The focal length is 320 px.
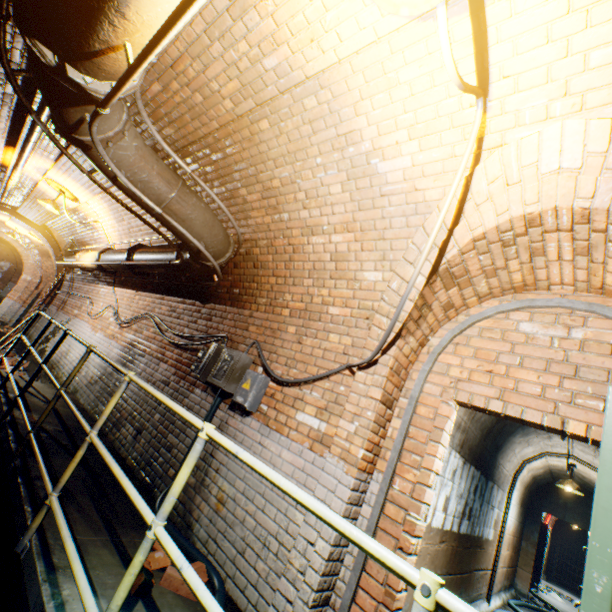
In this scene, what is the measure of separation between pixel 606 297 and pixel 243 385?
3.29 metres

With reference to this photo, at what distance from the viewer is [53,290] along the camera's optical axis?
42.8 feet

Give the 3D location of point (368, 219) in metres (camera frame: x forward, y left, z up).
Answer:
(2.93, -0.58, 0.79)

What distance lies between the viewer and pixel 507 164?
2043mm

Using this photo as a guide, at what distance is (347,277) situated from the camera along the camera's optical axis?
3.21m

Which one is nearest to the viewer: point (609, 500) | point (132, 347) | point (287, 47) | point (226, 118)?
point (609, 500)

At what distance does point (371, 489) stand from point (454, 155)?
2.60m

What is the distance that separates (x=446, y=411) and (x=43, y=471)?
3.28 m

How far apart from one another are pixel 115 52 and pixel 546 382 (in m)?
3.25

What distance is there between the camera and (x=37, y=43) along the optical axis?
63.3 inches

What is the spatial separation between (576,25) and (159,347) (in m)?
5.96

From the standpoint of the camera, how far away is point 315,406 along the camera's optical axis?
308 cm

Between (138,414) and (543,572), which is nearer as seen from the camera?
(138,414)

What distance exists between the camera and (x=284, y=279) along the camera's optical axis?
152 inches

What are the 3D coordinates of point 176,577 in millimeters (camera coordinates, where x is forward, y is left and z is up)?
(2403, 980, -2052)

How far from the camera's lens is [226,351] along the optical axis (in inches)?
157

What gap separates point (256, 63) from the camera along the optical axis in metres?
2.53

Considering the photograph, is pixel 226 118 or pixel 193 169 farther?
pixel 193 169

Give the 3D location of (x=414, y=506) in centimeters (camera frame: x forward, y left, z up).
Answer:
(229, -78, -144)

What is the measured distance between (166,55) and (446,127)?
2493 millimetres

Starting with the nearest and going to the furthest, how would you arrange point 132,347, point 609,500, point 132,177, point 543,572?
point 609,500
point 132,177
point 132,347
point 543,572

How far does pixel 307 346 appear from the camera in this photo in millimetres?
3445

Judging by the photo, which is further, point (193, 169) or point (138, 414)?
point (138, 414)
